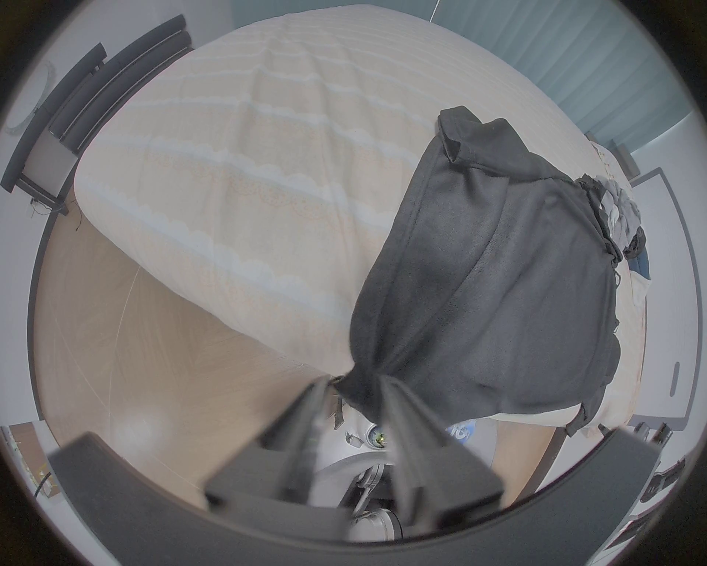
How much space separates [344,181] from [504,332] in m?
0.187

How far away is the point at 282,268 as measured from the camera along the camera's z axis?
12.4cm

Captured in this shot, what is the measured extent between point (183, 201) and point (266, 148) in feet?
0.277

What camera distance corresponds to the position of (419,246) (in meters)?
0.134

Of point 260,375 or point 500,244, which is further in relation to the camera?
point 260,375

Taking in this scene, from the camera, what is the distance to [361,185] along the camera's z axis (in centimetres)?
14.0

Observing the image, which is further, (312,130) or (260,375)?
(260,375)

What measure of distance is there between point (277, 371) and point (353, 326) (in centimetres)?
48.5

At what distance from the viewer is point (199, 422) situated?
0.441 metres

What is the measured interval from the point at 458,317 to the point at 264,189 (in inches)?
6.94

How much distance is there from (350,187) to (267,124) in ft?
0.359

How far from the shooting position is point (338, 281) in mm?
128

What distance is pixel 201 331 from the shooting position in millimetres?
556

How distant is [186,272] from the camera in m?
0.118

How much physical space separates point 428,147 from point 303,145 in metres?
0.120

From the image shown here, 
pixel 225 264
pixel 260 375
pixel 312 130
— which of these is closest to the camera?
pixel 225 264

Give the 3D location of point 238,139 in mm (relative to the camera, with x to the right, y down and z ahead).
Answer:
(-104, -130, 132)

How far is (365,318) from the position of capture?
4.74 inches

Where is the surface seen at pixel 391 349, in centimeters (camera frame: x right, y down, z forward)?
(2.6, 4.4, 12.1)

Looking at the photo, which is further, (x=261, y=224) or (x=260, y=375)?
(x=260, y=375)

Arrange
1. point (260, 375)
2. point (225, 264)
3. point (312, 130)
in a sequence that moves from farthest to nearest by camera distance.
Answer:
point (260, 375) > point (312, 130) > point (225, 264)

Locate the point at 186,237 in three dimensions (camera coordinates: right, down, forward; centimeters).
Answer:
(-12.9, -3.5, 11.7)

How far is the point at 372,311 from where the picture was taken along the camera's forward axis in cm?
12.1
